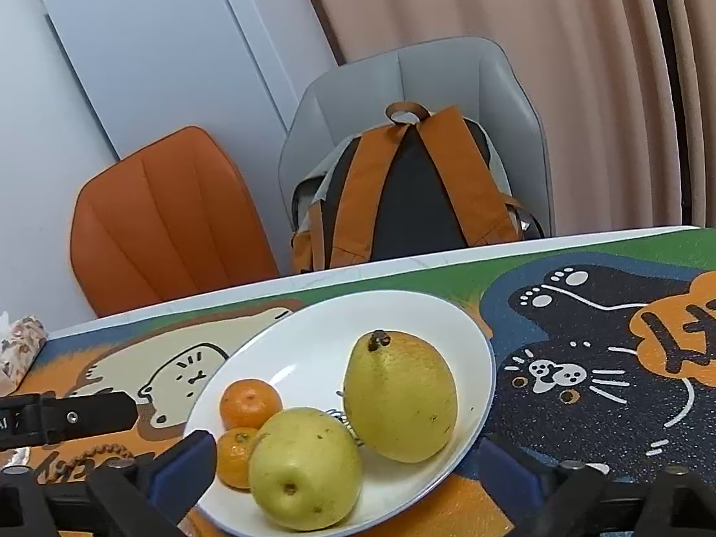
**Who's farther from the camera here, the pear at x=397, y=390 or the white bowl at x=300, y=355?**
white bowl

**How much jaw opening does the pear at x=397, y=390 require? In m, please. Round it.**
0.06

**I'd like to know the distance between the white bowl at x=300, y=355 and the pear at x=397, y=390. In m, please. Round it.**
0.15

